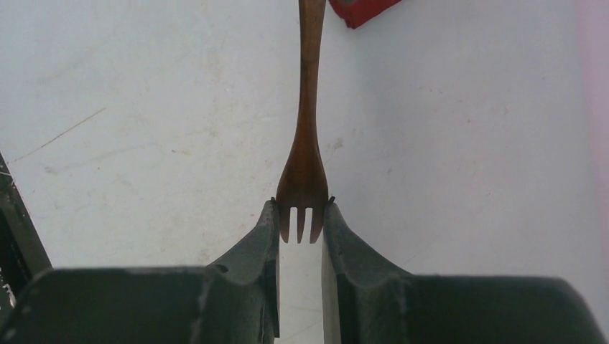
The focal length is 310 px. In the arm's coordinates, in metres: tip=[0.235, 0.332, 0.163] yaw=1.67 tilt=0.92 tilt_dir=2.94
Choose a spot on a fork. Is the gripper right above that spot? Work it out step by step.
Fork: at (303, 184)
Spot straight below the gripper: (303, 207)
Offset right in the image ≈ -0.006 m
Offset up in the image ≈ 0.012 m
Image right, in the arm's axes = (cos(yaw), sin(yaw)) = (cos(1.67), sin(1.67)) = (-0.099, 0.995)
Image up, in the arm's axes = (-sin(yaw), cos(yaw)) = (-0.995, -0.099)
Move = offset right * image right + offset up * image up = -0.006 * (-0.099, 0.995) + 0.012 * (-0.995, -0.099) = (-0.011, -0.007) m
New position = tip + move = (0.235, 0.332) + (-0.011, -0.007) = (0.224, 0.325) m
Length of the move = sqrt((-0.011)^2 + (-0.007)^2) = 0.013 m
Lined up (within 0.02 m)? 0.013 < 0.02, so yes
